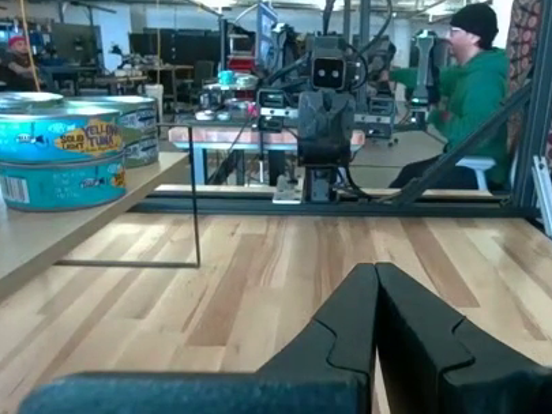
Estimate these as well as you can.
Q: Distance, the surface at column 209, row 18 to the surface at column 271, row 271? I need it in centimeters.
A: I'd say 400.2 cm.
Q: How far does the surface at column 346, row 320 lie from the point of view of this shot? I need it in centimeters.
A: The camera is 7.3 cm from the surface at column 346, row 320.
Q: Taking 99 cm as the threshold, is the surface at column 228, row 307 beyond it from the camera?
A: no
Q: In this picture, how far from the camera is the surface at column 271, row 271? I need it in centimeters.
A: Looks like 56.1 cm.
